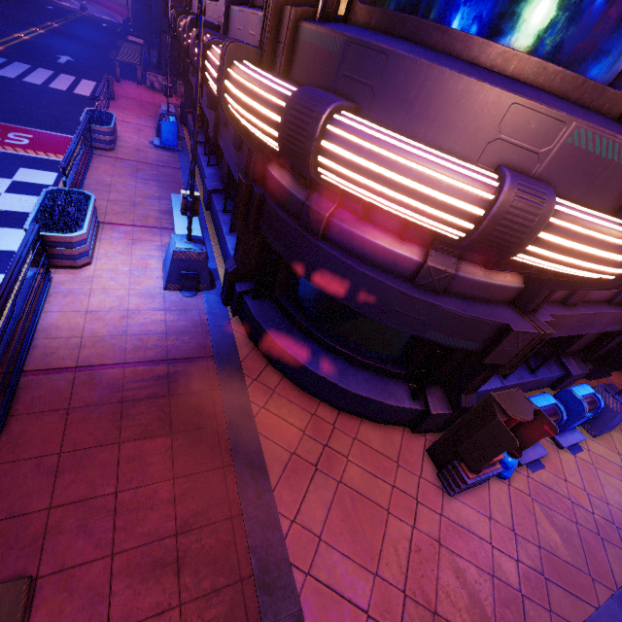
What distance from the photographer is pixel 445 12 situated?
343cm

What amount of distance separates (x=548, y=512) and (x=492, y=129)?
6.80 metres

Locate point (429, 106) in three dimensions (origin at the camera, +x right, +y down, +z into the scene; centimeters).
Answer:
(123, -213, 324)

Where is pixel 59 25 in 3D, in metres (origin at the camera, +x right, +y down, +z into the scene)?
(-24.76, -28.12, 30.66)

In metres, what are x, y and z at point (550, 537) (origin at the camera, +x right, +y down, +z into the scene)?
(4.24, 4.01, 5.50)

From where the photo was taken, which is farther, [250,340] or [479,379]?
[250,340]

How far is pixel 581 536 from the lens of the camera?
5.70 meters

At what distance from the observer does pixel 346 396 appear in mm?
5895

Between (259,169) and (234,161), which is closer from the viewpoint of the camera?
(259,169)

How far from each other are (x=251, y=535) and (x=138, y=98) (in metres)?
23.6

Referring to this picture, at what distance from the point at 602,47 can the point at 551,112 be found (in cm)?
106

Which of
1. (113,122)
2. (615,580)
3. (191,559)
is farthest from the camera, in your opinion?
(113,122)

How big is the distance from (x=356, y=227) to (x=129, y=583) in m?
5.24

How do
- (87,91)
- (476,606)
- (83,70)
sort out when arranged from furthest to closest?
(83,70) → (87,91) → (476,606)

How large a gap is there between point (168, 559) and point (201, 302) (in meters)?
4.85

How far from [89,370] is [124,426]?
1271 mm

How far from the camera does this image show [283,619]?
3.70m

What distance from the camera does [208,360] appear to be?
618 centimetres

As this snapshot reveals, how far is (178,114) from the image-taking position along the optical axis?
18734mm

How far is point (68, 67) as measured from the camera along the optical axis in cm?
2008

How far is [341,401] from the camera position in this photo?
237 inches

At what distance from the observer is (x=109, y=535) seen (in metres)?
3.82

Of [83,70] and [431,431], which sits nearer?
[431,431]
